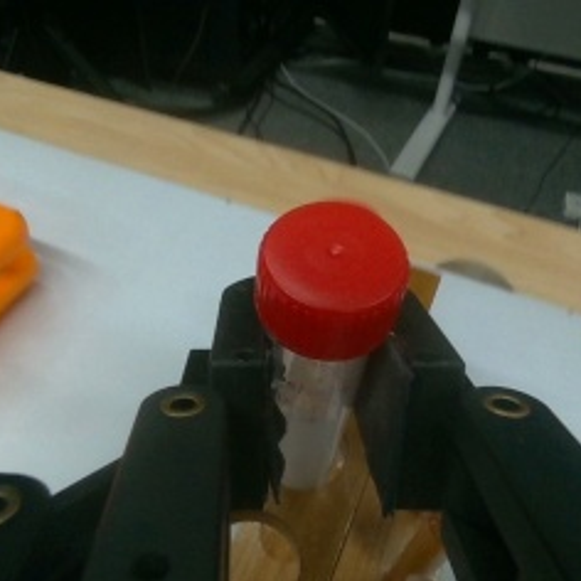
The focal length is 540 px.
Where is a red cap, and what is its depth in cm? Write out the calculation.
Location: (331, 257)
Edge pixels: (331, 203), (331, 358)
Span in the image = 358 - 203 = 155 px
Physical span: about 2.4 cm
Depth = focal length * physical span / span in the image = 540 * 2.4 / 155 = 8.4 cm
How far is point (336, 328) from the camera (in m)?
0.07
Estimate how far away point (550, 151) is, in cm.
148.6
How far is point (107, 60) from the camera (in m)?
1.46
